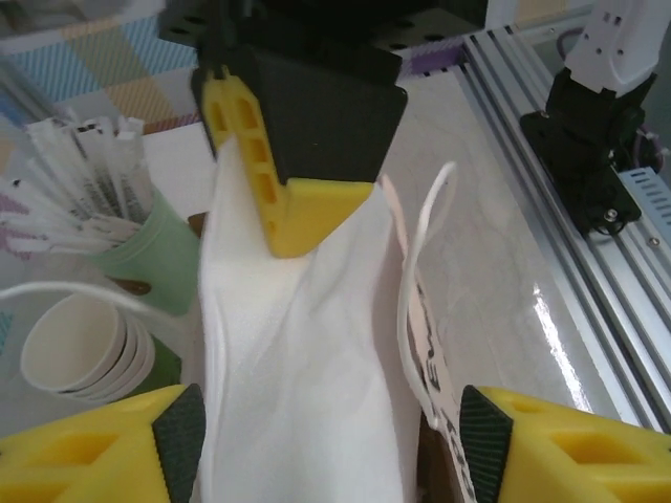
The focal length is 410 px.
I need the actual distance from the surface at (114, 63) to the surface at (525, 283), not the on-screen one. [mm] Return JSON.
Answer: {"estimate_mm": 691}
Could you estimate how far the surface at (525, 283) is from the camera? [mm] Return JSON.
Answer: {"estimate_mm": 463}
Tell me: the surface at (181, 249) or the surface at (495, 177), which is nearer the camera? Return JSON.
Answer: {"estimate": "surface at (181, 249)"}
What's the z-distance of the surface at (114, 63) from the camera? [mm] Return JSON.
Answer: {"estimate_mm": 659}
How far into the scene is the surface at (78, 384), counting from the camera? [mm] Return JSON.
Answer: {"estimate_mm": 328}
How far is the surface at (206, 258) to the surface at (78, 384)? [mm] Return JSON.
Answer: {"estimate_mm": 277}
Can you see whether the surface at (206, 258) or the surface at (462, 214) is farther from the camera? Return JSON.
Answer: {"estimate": "surface at (462, 214)"}
